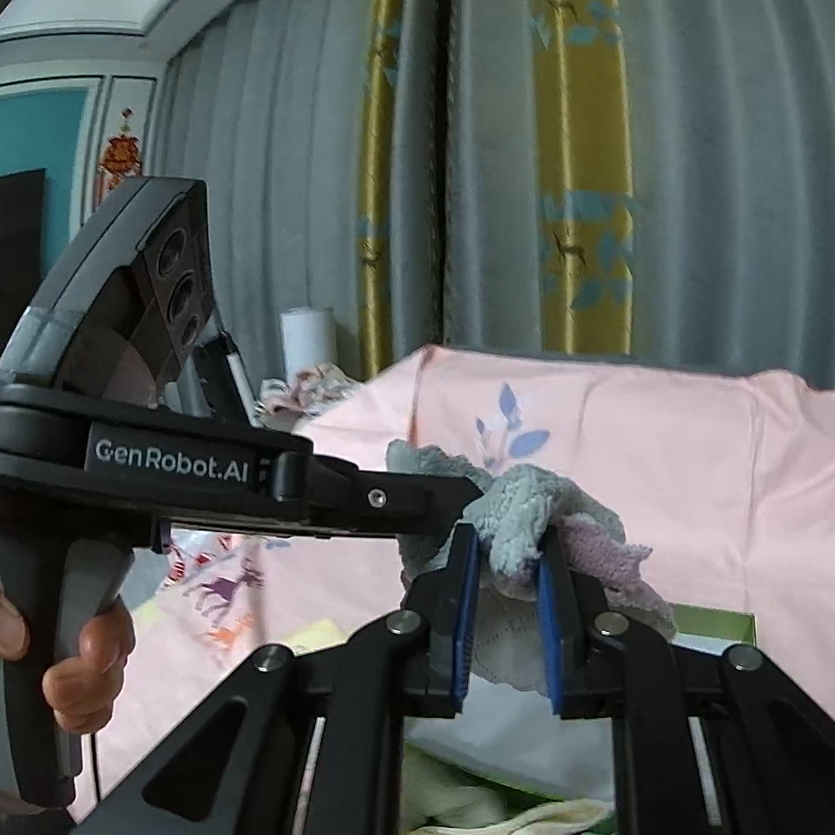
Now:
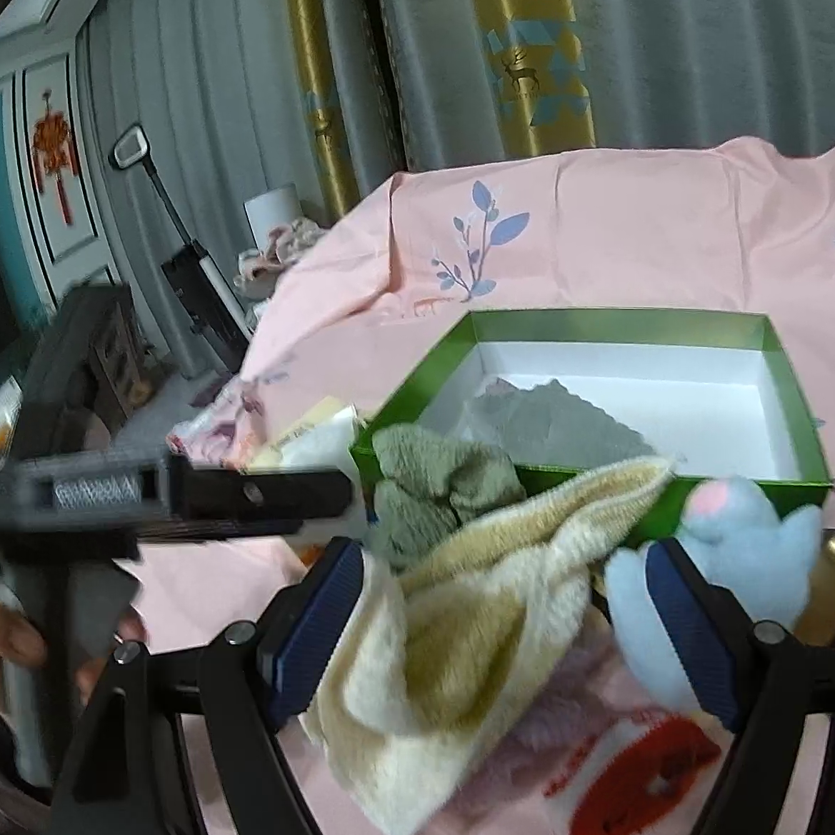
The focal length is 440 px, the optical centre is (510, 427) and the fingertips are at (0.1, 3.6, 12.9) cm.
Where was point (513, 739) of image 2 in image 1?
out of view
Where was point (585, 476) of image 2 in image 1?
[533, 811]
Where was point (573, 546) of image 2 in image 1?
out of view
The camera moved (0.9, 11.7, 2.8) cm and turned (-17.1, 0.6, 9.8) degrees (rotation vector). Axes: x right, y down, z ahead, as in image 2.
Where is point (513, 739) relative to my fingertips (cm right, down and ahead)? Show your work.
Same point in image 1: out of view, so can't triangulate
Depth ≈ 13.5 cm
Right of the camera ≈ 0.1 cm
Down from the camera ≈ 11.8 cm
Offset = (right, down, depth) - fingertips = (0.1, 11.8, 13.5) - (0.1, 3.6, 12.9) = (0.0, 8.2, 0.6) cm
Between the fingers? no
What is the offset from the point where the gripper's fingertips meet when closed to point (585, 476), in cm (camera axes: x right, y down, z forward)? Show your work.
Same point in image 1: (533, 811)
Lens distortion: too large to triangulate
Depth ≈ 19.0 cm
Right of the camera = (x - centre x) * depth / focal length = (585 - 510) * 19.0 / 440 = 3.2 cm
Down from the camera = (y - centre y) * depth / focal length = (476 - 427) * 19.0 / 440 = 2.1 cm
Offset = (right, down, depth) - fingertips = (3.2, 2.1, 19.0) - (0.1, 3.6, 12.9) = (3.1, -1.5, 6.1) cm
Between the fingers? no
